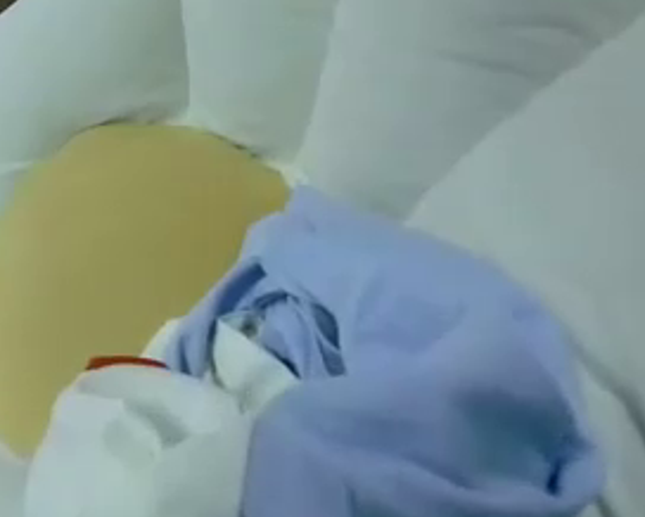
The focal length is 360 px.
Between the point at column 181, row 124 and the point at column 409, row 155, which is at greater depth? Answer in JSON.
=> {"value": "point at column 181, row 124"}
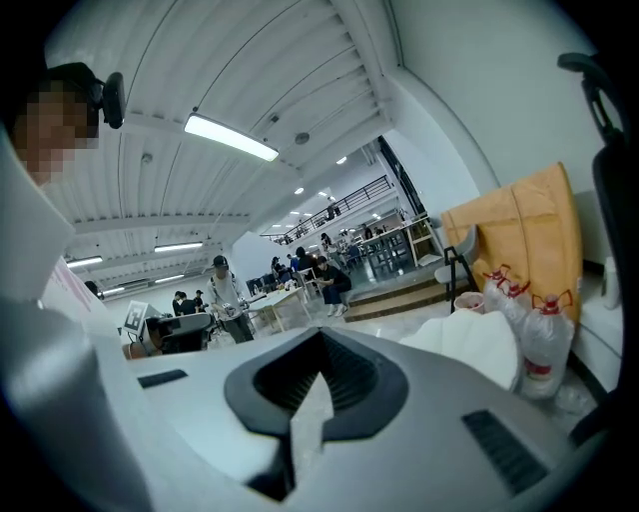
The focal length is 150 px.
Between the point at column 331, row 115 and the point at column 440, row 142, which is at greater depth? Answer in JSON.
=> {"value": "point at column 331, row 115"}
